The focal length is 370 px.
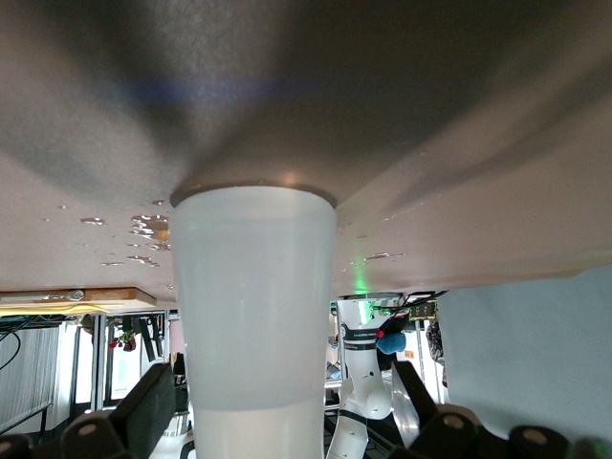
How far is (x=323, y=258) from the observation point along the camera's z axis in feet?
0.486

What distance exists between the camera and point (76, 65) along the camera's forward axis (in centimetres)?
6.8

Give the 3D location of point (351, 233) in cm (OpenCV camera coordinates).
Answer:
(2.6, 0.2, 22.8)

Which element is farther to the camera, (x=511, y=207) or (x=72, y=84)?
(x=511, y=207)

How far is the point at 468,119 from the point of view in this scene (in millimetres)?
95

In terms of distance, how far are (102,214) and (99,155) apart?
6.6cm

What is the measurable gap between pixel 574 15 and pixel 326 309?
118 mm

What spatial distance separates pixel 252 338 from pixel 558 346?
67.07 inches

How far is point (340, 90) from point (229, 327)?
87 millimetres

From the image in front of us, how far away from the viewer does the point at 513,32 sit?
6.6 centimetres

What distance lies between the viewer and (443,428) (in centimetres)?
10.1

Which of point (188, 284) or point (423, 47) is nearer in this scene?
point (423, 47)

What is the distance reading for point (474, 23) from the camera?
2.51 inches

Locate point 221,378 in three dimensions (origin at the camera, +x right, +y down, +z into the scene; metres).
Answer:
(-0.030, 0.051, 0.129)

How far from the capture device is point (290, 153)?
0.110 m

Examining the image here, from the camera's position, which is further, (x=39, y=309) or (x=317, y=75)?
(x=39, y=309)

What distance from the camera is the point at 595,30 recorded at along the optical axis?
0.214 ft

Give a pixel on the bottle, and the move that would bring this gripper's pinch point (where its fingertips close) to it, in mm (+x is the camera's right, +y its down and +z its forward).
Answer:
(253, 306), offset (-8, -34, -36)
